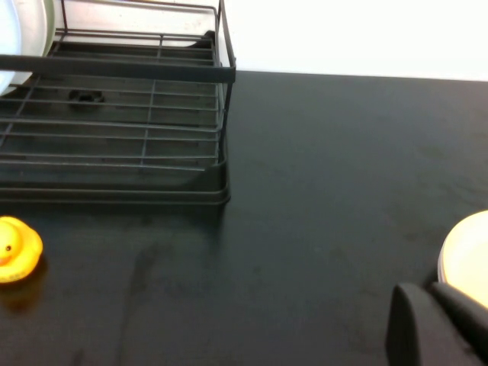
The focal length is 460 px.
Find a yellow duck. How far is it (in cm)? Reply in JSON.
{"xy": [20, 244], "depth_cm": 34.5}
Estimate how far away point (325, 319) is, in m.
0.349
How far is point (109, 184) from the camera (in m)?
0.423
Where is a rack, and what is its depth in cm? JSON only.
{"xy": [116, 120], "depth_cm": 50.9}
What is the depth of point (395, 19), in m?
0.686
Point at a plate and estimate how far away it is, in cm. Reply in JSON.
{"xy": [11, 40], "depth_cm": 47.7}
